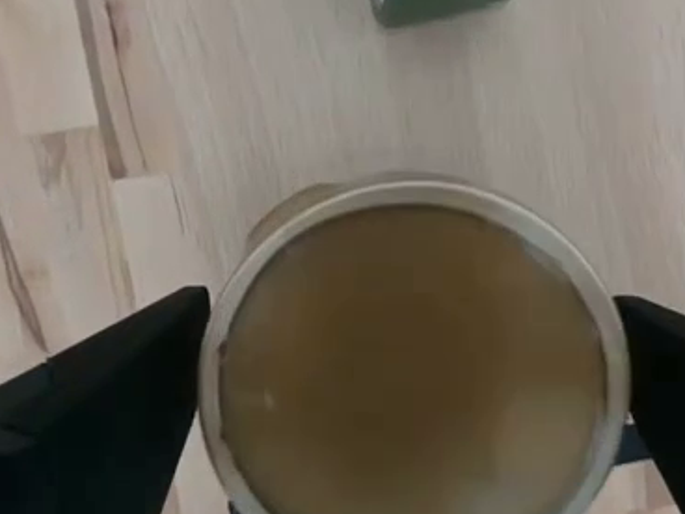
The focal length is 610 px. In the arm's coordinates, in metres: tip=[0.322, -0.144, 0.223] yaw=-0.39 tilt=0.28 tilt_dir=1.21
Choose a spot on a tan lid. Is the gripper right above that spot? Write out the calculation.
Tan lid: at (414, 364)
Spot straight below the gripper: (415, 317)
Gap right in the picture ≈ -0.002 m
Gap up in the picture ≈ -0.001 m
Picture right, in the arm's axes = (cos(yaw), sin(yaw)) = (cos(-0.39), sin(-0.39)) = (0.925, -0.380)
Picture up, in the arm's axes = (-sin(yaw), cos(yaw)) = (0.380, 0.925)
Move = gap right × picture right + gap up × picture up = -0.002 × (0.925, -0.380) + (-0.001) × (0.380, 0.925) = (-0.002, 0.000) m
Target = tip + move = (0.322, -0.144) + (-0.002, 0.000) = (0.320, -0.144) m
Length of the move = √((-0.002)² + 0.000²) = 0.002 m
Lined up (within 0.02 m)? 0.002 < 0.02, so yes
